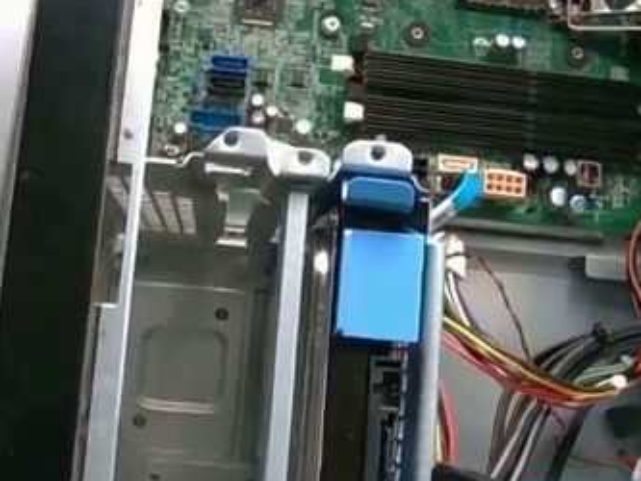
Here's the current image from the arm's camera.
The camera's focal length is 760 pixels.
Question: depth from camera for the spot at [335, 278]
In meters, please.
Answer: 0.187

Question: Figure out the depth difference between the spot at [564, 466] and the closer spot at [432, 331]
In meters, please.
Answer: 0.151

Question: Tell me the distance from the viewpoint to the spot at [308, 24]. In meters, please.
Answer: 0.337

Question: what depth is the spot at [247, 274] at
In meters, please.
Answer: 0.332

